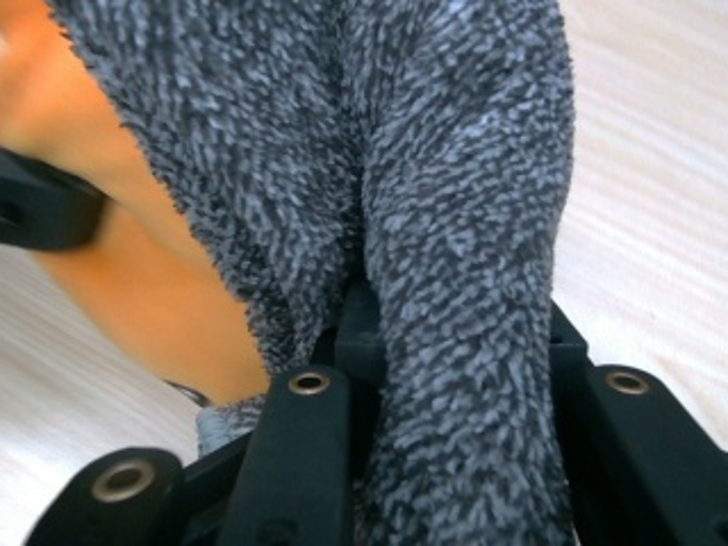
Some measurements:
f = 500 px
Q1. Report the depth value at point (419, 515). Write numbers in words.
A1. Six centimetres.

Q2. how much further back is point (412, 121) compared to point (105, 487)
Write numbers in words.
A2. Two centimetres.

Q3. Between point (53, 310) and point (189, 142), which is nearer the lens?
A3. Point (189, 142).

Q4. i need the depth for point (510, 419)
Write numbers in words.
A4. Six centimetres.

